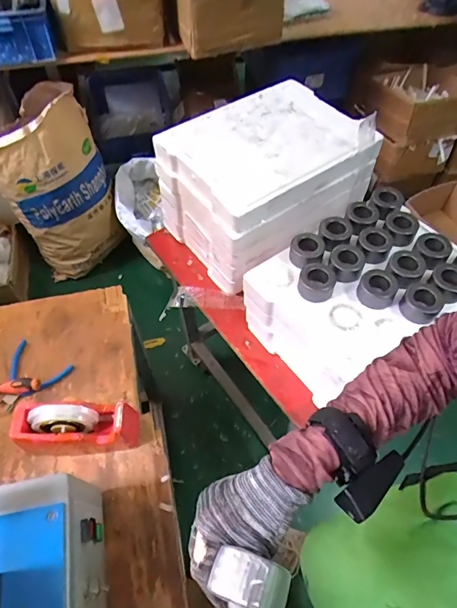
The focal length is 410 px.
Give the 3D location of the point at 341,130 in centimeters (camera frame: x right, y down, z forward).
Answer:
(22.6, -34.8, 81.9)

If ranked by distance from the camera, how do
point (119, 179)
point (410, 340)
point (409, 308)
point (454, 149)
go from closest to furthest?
point (410, 340)
point (409, 308)
point (119, 179)
point (454, 149)

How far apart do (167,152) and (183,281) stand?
0.947 feet

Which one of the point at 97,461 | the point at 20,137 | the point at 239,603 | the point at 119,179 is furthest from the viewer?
the point at 119,179

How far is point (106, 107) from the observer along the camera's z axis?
7.320 ft

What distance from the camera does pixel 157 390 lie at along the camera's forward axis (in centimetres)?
139.2

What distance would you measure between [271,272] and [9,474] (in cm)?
59.6

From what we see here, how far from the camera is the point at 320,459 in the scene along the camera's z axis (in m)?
0.359

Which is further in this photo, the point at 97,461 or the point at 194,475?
the point at 194,475

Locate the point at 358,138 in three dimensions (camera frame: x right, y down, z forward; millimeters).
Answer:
(249, -319, 786)

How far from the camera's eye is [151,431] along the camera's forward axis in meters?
0.778

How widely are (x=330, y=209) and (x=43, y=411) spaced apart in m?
0.675

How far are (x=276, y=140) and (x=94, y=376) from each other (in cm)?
59.9

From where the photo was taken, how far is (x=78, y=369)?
83.7cm

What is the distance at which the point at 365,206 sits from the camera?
2.638ft

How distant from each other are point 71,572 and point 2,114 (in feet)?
4.805

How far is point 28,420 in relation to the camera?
2.286ft

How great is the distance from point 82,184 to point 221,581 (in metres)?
1.388

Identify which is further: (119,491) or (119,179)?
(119,179)

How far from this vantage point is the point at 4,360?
85.2cm

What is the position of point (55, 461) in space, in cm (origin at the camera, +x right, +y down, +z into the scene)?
(-31.6, 28.8, 74.9)

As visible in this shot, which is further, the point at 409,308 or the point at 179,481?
the point at 179,481

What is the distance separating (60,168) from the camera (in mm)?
1350
